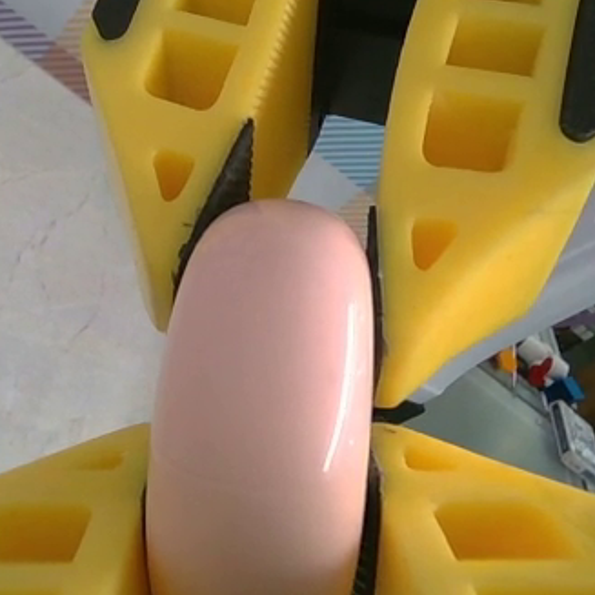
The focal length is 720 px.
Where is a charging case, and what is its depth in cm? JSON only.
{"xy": [259, 301], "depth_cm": 6.4}
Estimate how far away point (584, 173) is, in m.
0.080
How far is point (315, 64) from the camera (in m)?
0.128
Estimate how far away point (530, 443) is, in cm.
85.2
